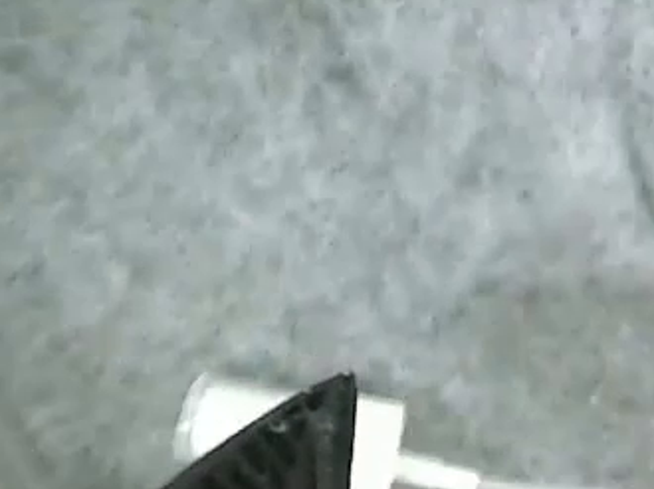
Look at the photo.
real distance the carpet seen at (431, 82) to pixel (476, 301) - 0.04 metres
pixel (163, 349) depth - 0.18 metres
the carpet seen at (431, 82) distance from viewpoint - 0.16 metres
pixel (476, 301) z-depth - 0.17 metres
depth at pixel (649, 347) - 0.17 metres
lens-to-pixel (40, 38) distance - 0.16 metres
